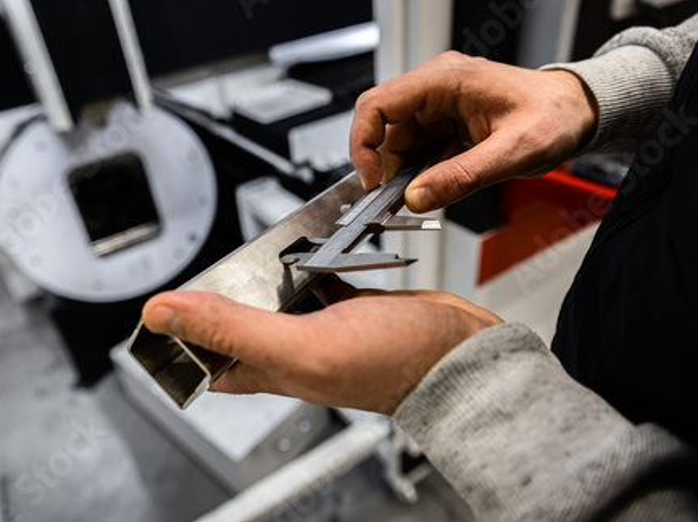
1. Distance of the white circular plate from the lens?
73.3 cm.
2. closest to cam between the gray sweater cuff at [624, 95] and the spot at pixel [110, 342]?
The gray sweater cuff at [624, 95].
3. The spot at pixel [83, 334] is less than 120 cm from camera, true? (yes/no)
Yes.
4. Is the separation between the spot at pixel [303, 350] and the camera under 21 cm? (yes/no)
No.
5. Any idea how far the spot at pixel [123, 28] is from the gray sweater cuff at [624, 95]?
51.2 cm.
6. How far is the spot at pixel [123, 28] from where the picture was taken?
63.2 cm.
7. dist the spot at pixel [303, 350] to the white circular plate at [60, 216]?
56.7 cm.
